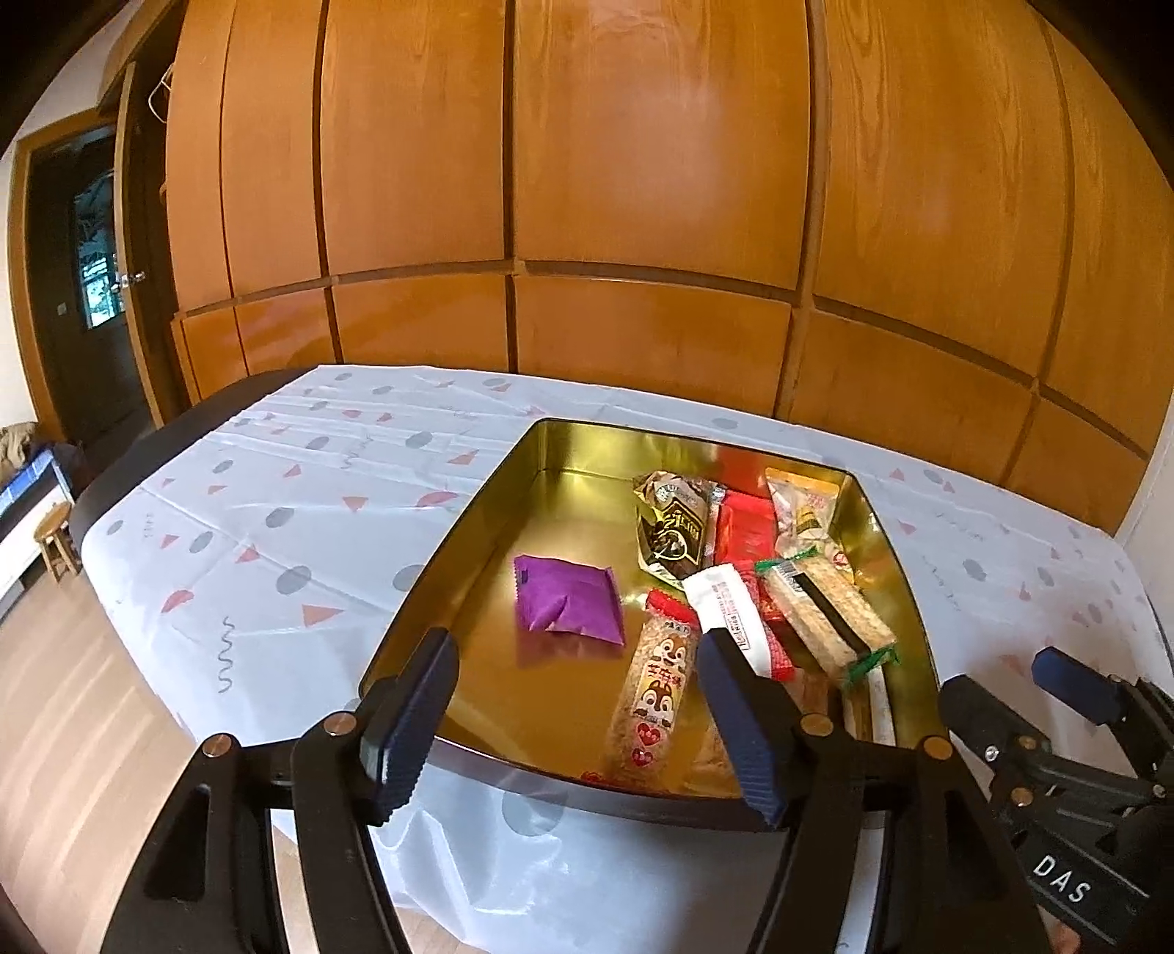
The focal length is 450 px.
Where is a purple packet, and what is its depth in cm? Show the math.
Pixel: (569, 605)
Edge pixels: (516, 590), (621, 608)
Apparent size = sqrt((621 - 516)^2 + (608 - 590)^2) = 107 px
True size: about 5.9 cm
Distance from the camera = focal length * true size / apparent size = 450 * 5.9 / 107 = 24.8 cm
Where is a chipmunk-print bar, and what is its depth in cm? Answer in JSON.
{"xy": [657, 690], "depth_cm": 20.0}
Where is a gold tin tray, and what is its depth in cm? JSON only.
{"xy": [456, 528], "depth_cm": 25.5}
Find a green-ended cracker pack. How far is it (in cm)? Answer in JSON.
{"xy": [826, 616], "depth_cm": 22.1}
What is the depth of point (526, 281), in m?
0.554
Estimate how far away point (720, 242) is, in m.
0.445
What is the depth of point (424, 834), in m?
0.165
